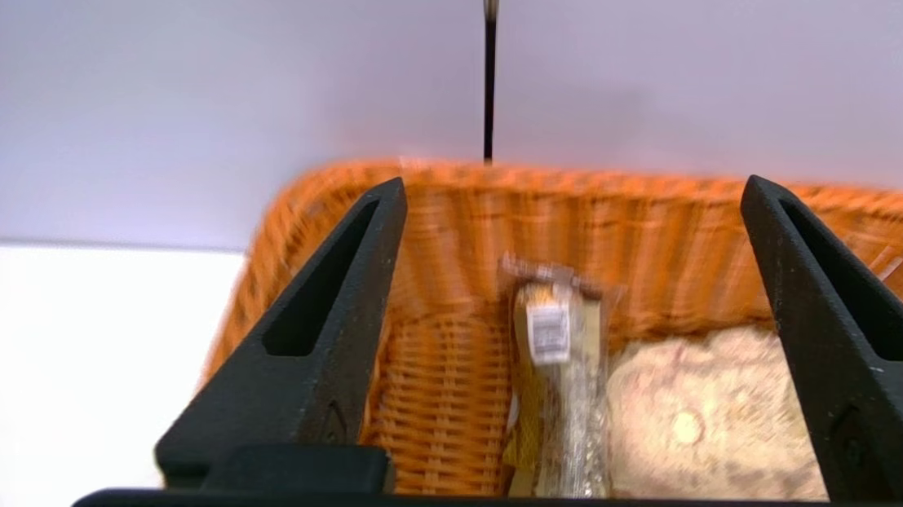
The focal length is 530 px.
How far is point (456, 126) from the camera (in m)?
0.210
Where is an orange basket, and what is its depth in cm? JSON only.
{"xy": [647, 231], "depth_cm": 23.4}
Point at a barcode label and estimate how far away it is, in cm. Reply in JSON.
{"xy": [549, 316], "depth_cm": 22.0}
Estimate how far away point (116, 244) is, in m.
0.291
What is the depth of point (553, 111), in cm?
20.3
